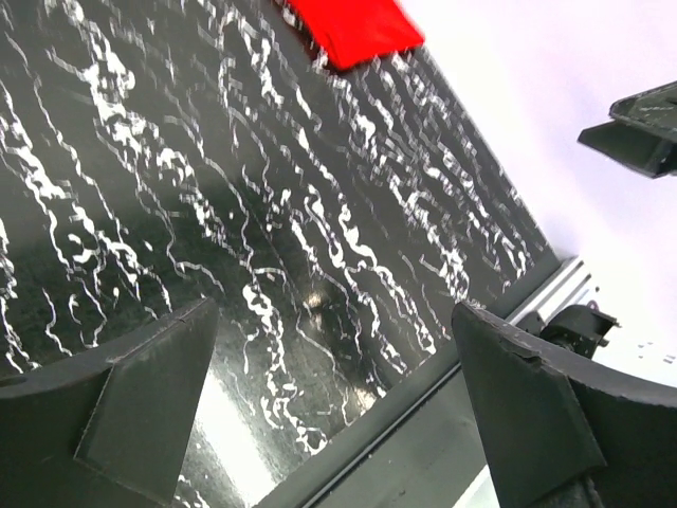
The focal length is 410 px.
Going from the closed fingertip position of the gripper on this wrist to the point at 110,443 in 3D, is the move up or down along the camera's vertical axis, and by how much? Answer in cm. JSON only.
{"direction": "down", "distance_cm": 1.8}

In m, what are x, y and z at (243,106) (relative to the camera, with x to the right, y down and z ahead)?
(-0.133, -0.209, 0.566)

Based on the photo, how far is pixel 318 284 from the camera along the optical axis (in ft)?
1.737

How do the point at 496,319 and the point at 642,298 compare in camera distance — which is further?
the point at 642,298

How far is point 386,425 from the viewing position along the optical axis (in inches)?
20.16

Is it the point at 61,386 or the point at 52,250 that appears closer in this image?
the point at 61,386

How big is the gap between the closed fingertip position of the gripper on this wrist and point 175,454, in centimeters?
6.7

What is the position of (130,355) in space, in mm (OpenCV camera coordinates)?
(-47, 22, 91)

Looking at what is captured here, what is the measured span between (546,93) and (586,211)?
23.2 cm

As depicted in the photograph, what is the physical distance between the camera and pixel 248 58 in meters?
0.598

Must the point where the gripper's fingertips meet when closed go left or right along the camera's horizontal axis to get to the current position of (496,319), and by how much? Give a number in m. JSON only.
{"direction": "right", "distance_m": 0.049}

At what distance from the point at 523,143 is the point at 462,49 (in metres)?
0.221

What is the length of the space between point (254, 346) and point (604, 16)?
0.714 m

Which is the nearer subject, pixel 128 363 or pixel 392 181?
pixel 128 363

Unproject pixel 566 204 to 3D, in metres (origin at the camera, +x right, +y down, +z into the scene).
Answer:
(0.441, -0.104, 0.798)

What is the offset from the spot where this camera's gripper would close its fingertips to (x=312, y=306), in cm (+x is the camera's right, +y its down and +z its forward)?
(-3.2, 4.1, 36.6)

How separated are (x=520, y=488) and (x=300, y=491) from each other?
15.90 inches

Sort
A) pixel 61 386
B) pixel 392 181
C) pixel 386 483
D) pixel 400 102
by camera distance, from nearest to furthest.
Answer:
pixel 61 386 < pixel 386 483 < pixel 392 181 < pixel 400 102

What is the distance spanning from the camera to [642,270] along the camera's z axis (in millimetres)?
755

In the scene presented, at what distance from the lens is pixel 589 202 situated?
2.510ft

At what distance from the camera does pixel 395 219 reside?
62.7 centimetres

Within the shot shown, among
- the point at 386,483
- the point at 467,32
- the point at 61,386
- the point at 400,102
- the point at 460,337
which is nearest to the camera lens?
the point at 61,386

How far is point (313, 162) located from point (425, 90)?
0.322m

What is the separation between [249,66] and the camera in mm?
594

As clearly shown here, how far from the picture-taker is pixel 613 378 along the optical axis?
0.269 ft

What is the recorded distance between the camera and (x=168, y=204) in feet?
1.550

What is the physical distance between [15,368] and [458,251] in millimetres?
580
